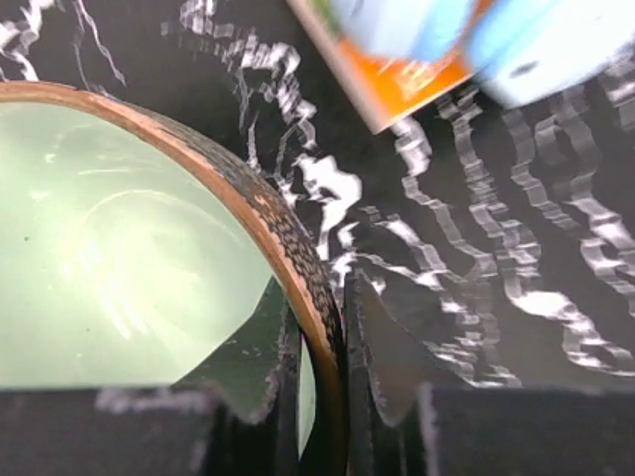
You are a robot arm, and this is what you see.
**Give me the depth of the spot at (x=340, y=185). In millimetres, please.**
335

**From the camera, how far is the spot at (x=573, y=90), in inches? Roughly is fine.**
14

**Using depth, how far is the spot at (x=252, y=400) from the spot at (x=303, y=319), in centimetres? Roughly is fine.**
4

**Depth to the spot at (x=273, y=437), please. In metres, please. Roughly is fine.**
0.07

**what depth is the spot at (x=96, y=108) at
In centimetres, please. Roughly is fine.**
11

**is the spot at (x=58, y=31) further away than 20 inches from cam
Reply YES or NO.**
NO

